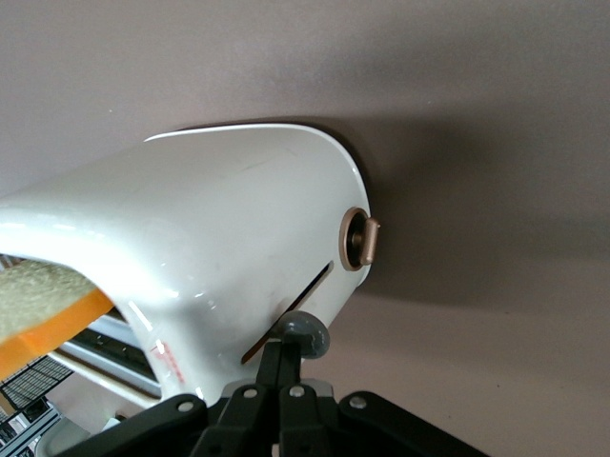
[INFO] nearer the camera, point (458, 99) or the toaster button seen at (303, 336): The toaster button seen at (303, 336).
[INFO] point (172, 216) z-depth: 15 cm.
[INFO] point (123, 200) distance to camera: 16 cm.
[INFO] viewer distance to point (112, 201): 16 cm.
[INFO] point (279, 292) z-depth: 17 cm.
